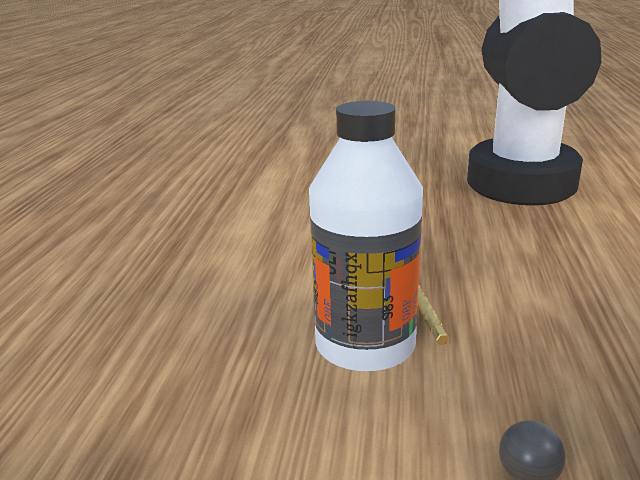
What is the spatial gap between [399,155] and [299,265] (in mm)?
168

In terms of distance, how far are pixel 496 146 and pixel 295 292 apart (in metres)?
0.258

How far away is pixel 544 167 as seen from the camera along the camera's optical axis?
1.730ft

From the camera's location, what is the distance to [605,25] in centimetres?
151.0

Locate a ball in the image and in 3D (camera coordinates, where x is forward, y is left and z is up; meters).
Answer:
(532, 451), at (0.255, -0.089, -0.089)

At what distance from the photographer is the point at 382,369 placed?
13.54 inches

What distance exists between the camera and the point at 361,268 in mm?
314

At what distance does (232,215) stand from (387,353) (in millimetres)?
249

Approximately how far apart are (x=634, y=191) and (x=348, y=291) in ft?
1.226

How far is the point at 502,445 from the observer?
0.266 metres

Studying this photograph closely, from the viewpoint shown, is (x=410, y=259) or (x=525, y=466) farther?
(x=410, y=259)

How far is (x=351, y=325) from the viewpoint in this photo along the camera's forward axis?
13.04 inches

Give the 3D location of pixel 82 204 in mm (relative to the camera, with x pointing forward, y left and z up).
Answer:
(577, 226, 34)

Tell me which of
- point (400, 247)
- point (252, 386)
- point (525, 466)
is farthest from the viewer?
point (252, 386)

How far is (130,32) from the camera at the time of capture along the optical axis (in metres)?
1.677

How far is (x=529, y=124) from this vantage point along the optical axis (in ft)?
1.731

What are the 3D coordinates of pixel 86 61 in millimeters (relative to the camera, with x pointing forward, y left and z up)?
(1283, 493, 377)

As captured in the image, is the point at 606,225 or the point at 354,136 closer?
the point at 354,136
